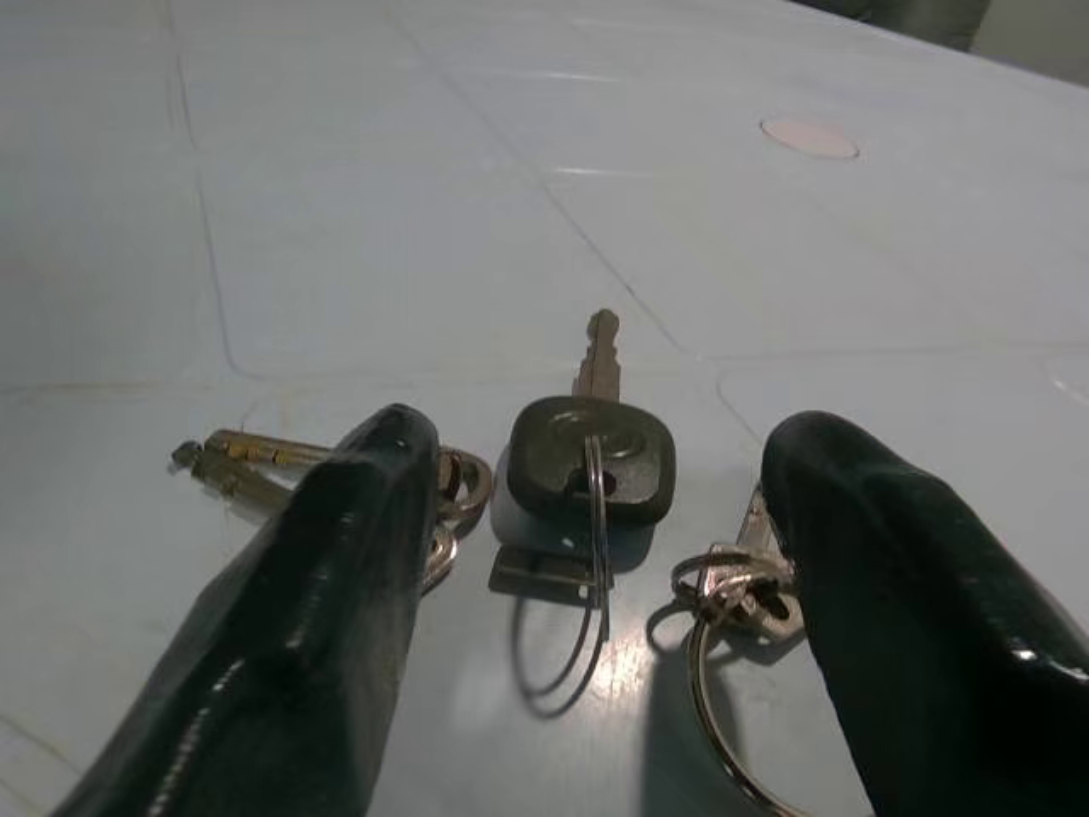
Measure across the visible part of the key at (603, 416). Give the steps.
Real size ≈ 2.7 cm
Opposite edges: (523, 411), (659, 420)
Size in pixels = √((659 - 523)² + (420 - 411)²) = 136 px
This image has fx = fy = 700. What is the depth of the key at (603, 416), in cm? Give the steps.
Distance from the camera = focal length · real size / size in pixels = 700 · 2.7 / 136 = 13.9 cm
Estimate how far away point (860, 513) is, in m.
0.074
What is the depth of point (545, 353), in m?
0.167
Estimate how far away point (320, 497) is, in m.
0.071
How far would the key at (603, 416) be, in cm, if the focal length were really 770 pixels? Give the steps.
Distance from the camera = focal length · real size / size in pixels = 770 · 2.7 / 136 = 15.3 cm
